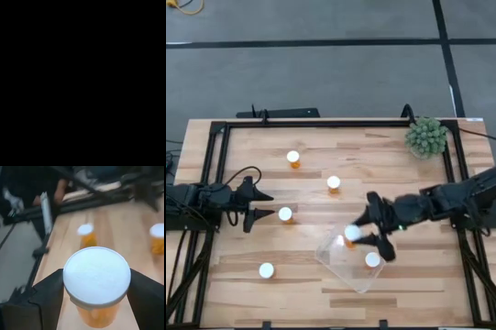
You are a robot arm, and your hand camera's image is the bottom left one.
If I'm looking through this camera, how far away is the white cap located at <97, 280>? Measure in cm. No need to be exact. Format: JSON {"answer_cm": 9}
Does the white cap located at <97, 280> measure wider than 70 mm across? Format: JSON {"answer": false}
